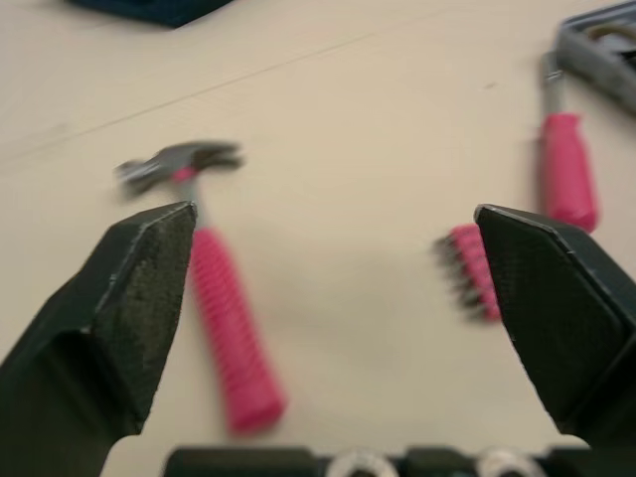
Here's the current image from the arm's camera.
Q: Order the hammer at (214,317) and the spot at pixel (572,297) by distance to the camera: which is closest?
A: the spot at pixel (572,297)
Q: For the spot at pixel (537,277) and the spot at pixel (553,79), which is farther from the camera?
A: the spot at pixel (553,79)
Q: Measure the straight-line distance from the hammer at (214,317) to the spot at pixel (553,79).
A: around 27.1 cm
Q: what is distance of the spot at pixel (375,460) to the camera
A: around 5.7 cm
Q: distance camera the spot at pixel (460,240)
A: around 18.8 cm
